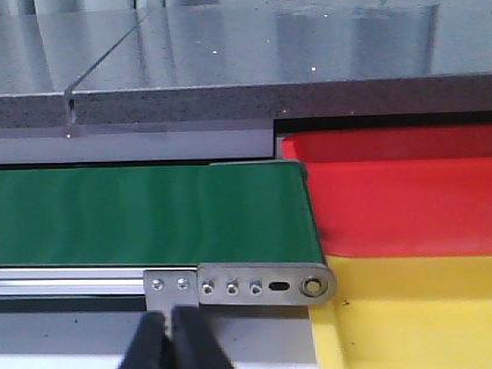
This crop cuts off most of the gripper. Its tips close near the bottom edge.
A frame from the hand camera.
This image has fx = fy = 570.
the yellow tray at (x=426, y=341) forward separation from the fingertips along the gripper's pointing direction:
8.3 in
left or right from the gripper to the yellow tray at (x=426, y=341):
right
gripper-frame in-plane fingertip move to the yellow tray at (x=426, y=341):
right 6.4 in and down 5.6 in
